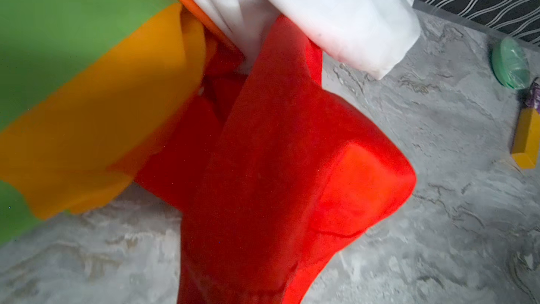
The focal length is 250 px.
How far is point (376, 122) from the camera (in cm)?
25.2
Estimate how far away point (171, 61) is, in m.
0.119
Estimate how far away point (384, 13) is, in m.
0.140
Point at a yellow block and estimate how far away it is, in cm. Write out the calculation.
Pixel: (525, 150)
Edges: (522, 168), (532, 107)
Span in the image = sqrt((532 - 522)^2 + (168 - 107)^2) = 62 px
Physical span ≈ 9.3 cm
Distance = focal length * physical span / span in the image = 250 * 9.3 / 62 = 37.5 cm
